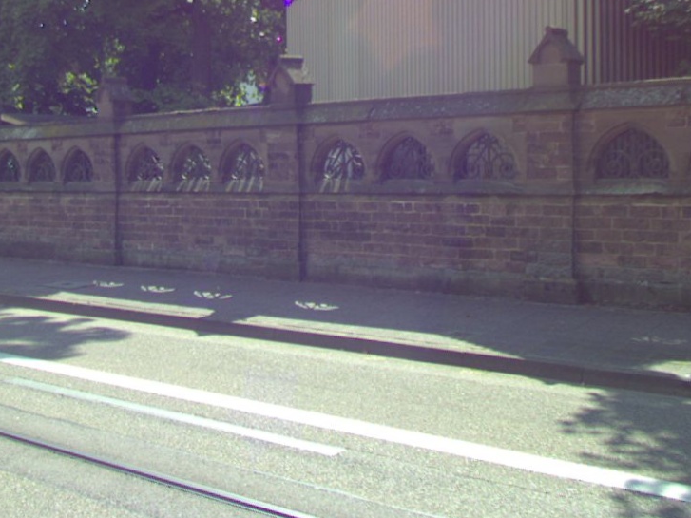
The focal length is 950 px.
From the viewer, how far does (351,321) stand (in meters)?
9.63

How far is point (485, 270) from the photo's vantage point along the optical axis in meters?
10.8

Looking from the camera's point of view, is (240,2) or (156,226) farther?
(240,2)

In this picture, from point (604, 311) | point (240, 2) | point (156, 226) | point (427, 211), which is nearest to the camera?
point (604, 311)

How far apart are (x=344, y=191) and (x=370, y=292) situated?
1242 mm

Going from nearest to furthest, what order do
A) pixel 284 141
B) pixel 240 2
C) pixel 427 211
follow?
pixel 427 211
pixel 284 141
pixel 240 2

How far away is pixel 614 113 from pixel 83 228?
8.34 m

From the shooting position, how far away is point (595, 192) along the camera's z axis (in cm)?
1003

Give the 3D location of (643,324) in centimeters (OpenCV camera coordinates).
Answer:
(264, 55, 907)

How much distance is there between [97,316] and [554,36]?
6.41 meters

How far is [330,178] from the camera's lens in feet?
39.8

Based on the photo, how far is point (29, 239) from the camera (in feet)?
50.6

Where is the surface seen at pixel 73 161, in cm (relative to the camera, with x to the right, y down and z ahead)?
(-439, -151, 1485)

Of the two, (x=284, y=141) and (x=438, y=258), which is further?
(x=284, y=141)

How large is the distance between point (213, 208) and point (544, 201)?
473 cm

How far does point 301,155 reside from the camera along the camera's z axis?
12.1m

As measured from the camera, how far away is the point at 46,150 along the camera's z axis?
49.4 feet

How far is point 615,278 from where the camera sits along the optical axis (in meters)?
10.0

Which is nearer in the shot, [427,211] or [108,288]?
[427,211]

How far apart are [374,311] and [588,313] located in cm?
211

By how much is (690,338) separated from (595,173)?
2260 millimetres

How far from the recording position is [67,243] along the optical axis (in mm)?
14827

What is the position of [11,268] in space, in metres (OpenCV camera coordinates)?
(-5.39, 0.17, 14.87)
